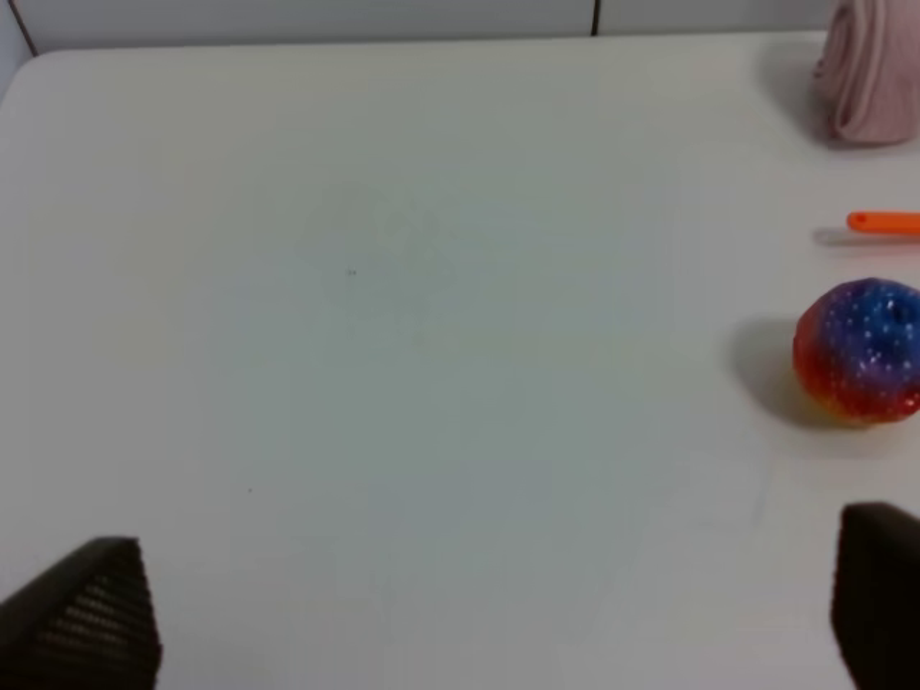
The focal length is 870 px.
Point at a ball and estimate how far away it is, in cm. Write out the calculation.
Position in the image: (860, 350)
Edges: (856, 281), (856, 421)
Apparent span = 421 - 281 = 140 px
Physical span ≈ 6.7 cm
Depth = focal length · physical span / apparent span = 870 · 6.7 / 140 = 41.6 cm
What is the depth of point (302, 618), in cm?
36.9
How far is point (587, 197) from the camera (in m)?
0.531
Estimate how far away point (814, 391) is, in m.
0.425
